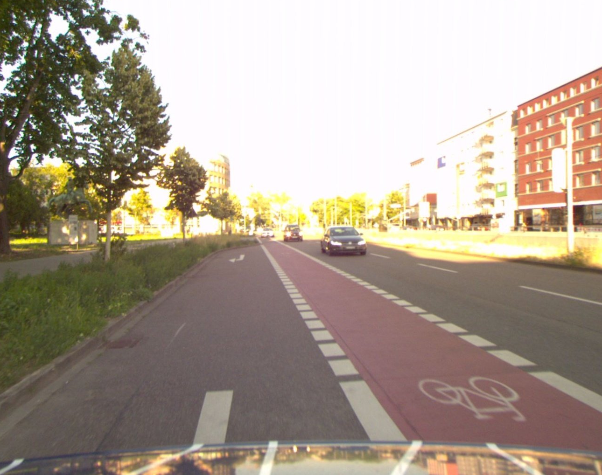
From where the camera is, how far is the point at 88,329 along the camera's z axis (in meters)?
6.34

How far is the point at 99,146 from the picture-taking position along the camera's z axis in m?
13.8

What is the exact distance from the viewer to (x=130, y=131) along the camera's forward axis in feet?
40.0

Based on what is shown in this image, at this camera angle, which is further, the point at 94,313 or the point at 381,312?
the point at 381,312

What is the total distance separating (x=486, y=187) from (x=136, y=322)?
8301 cm

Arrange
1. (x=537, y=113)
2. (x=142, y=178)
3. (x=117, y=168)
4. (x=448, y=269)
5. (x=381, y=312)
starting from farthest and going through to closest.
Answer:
(x=537, y=113) → (x=448, y=269) → (x=142, y=178) → (x=117, y=168) → (x=381, y=312)

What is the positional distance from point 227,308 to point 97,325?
8.88 ft

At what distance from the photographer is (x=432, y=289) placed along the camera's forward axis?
10.6 meters

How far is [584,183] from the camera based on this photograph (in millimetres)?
57923

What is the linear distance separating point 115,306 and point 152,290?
2.58 meters

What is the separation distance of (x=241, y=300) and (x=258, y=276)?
470 cm

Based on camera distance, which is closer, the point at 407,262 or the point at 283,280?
the point at 283,280

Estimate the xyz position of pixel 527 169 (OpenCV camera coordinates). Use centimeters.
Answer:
(3510, -1060, 6904)

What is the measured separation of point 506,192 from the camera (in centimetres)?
7470

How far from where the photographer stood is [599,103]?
5507cm

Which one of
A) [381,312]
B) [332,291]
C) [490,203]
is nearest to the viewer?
[381,312]

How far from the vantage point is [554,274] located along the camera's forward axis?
41.5 ft

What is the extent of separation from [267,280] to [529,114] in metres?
68.9

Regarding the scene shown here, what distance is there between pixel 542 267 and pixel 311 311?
8944mm

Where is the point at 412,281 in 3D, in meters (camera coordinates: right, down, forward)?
(3.01, 1.21, 11.95)

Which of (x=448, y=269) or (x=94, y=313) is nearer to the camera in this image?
(x=94, y=313)

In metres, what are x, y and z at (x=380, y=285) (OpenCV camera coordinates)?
(2.00, 1.26, 11.28)

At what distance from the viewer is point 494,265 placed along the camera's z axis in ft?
50.9
